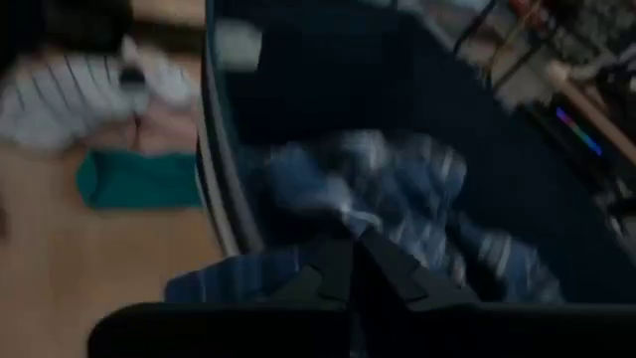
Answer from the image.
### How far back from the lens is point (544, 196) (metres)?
The depth is 0.309 m.

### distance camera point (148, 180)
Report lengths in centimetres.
I'd estimate 39.2 cm.

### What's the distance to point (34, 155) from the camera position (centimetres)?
I'd say 35.9 cm.

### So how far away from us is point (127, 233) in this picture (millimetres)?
Depth: 357 mm.

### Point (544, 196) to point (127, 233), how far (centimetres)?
Roughly 43.6 cm.

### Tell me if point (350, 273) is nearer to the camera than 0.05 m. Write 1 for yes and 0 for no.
0

